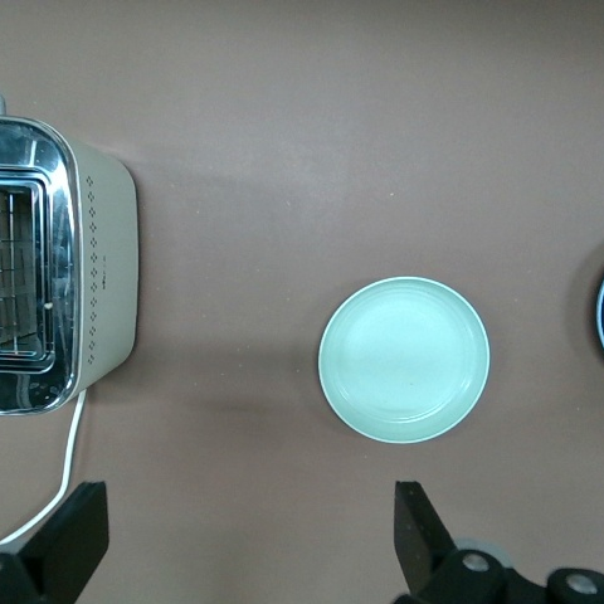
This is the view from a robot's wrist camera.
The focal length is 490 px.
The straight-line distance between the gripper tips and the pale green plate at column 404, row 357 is 446 millimetres.
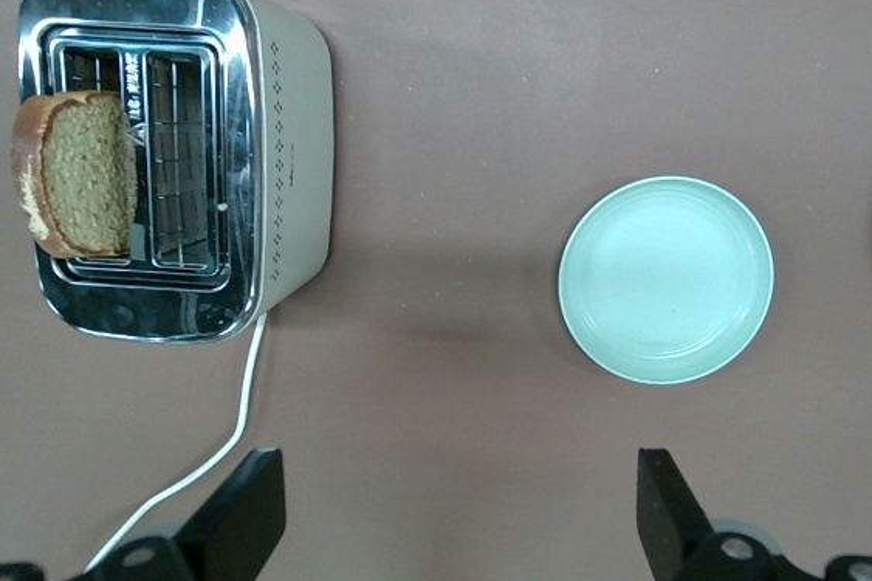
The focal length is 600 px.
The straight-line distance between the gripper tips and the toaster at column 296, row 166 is 340 millimetres.
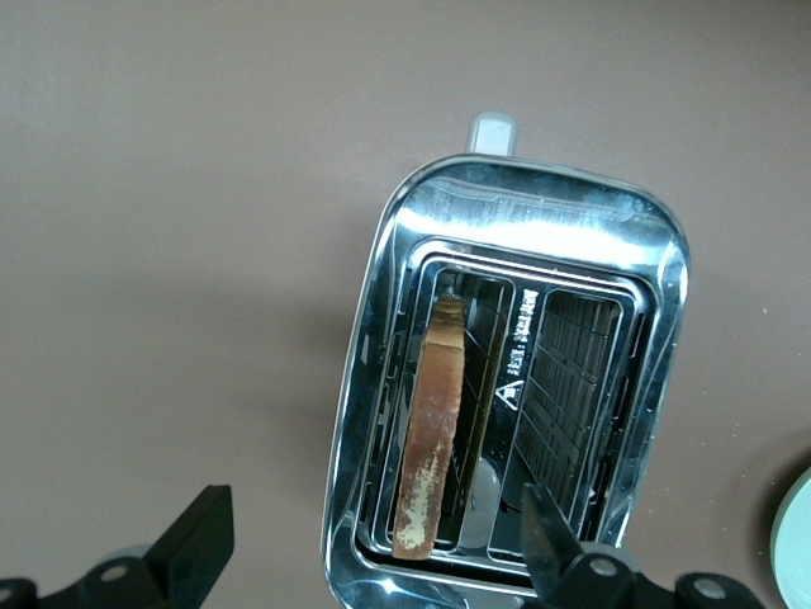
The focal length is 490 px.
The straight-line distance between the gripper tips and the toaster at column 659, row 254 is 166 millimetres.
